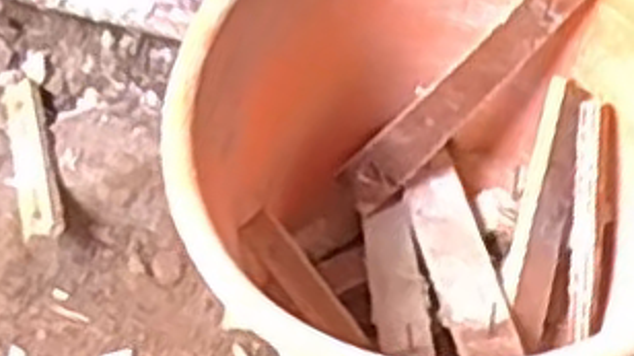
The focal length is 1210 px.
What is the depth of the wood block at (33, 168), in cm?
79.5
